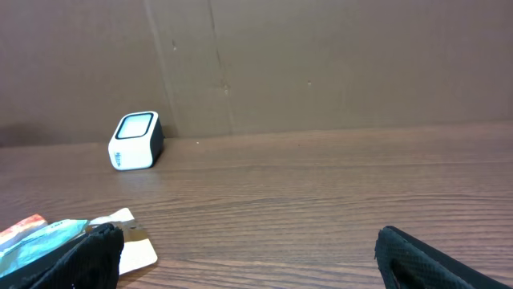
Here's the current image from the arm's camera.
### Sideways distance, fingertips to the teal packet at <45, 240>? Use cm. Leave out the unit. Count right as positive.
-25.4

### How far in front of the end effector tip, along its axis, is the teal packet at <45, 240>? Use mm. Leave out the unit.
161

